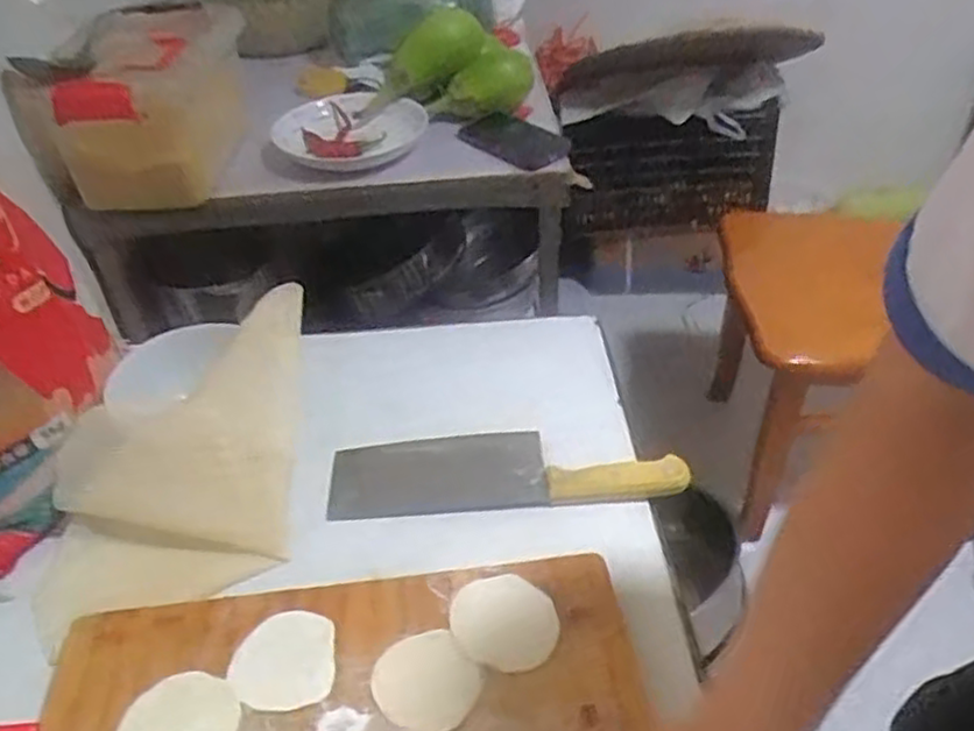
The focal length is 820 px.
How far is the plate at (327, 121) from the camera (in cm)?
108.8
